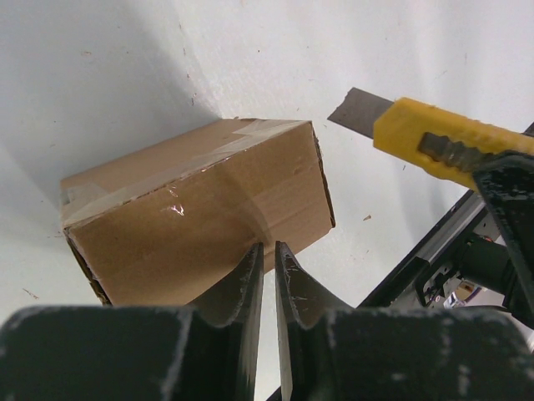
Estimate how much forward motion is left before the fingertips draw level with the slim yellow utility knife @ (445, 142). In centimetres, please. Answer: 0.5 cm
Operator question: is the box @ (160, 220) to the gripper's left in this view? Answer: Yep
how much to nudge the hand left or right for the slim yellow utility knife @ (445, 142)
In centimetres, please. Answer: Right by 6.2 cm
